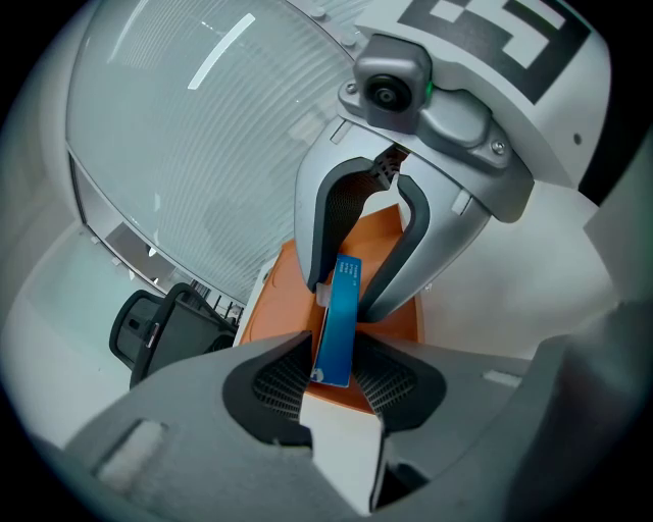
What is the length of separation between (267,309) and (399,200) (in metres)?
0.35

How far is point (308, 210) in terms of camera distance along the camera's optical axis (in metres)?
0.11

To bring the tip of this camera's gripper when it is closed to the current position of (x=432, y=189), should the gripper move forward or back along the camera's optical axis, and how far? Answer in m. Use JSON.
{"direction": "back", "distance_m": 0.031}

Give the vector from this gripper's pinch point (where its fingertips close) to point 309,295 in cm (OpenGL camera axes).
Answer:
(-3.1, 0.6, -8.7)

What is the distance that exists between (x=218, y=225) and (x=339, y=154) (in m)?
0.61

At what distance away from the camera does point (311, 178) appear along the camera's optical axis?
10.4 centimetres

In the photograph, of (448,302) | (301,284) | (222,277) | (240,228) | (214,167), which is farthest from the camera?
(222,277)

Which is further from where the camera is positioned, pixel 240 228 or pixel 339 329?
pixel 240 228

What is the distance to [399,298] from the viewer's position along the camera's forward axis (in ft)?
0.32

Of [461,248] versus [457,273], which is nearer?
[461,248]

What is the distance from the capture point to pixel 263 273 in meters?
0.57

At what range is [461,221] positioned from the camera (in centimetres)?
7.4

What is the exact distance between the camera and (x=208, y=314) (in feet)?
2.09

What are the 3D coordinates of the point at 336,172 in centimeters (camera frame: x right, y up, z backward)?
(0.6, 6.0, -9.8)

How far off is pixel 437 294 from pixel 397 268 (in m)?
0.12

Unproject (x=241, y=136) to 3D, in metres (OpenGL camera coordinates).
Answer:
(-0.234, 0.335, -0.319)

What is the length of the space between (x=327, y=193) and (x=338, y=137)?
4.3 centimetres

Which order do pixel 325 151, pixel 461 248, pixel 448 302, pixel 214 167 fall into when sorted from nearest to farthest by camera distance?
1. pixel 461 248
2. pixel 325 151
3. pixel 448 302
4. pixel 214 167

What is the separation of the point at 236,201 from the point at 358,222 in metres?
0.43

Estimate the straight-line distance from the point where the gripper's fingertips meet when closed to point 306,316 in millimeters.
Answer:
80

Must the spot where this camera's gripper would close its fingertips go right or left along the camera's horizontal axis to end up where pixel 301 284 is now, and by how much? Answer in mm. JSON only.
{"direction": "left", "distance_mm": 46}

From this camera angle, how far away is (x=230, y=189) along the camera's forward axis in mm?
424

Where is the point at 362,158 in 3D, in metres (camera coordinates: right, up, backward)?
(0.024, 0.068, -0.091)

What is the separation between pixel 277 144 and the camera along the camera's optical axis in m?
0.34

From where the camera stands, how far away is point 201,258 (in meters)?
0.65

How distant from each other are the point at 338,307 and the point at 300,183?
0.300 feet
